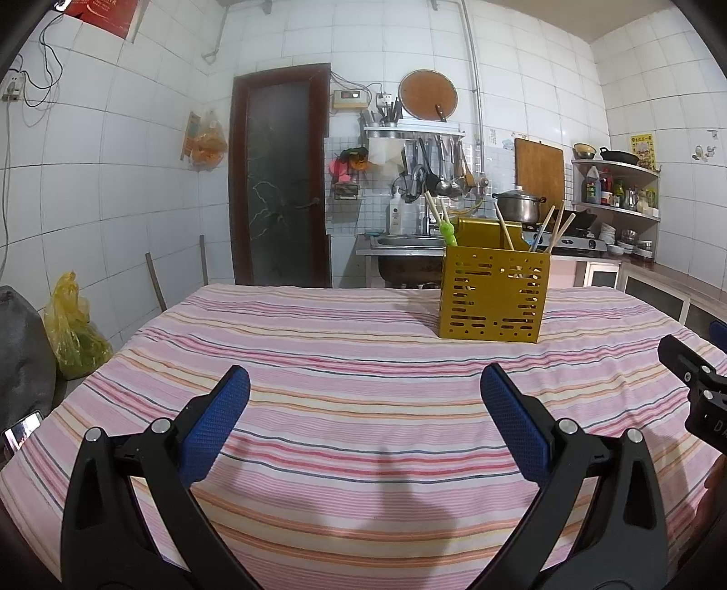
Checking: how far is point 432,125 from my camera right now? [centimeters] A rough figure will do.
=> About 144 cm.
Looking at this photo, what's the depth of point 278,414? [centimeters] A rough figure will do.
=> About 23 cm.
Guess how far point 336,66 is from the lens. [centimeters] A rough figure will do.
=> About 136 cm.
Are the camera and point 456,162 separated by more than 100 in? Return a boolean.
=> False
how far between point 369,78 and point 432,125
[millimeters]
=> About 504 mm.
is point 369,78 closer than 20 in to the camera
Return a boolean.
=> False
